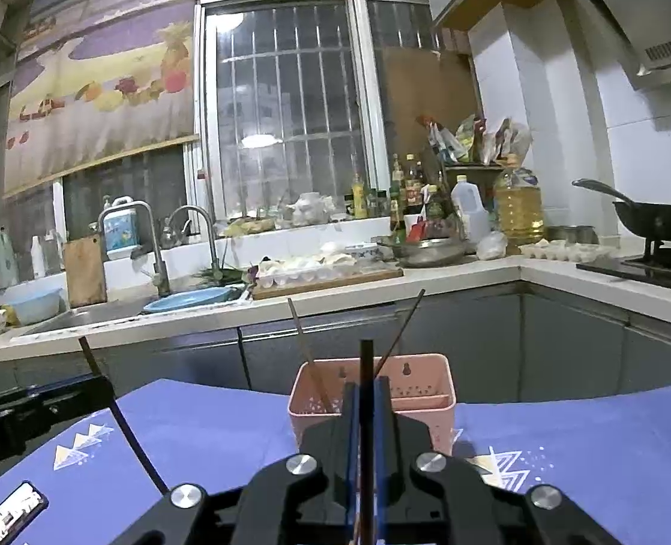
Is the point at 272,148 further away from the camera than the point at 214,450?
Yes
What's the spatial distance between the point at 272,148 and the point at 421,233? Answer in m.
0.75
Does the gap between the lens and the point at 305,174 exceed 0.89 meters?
Yes
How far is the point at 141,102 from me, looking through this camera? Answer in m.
1.28
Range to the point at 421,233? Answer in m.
1.28
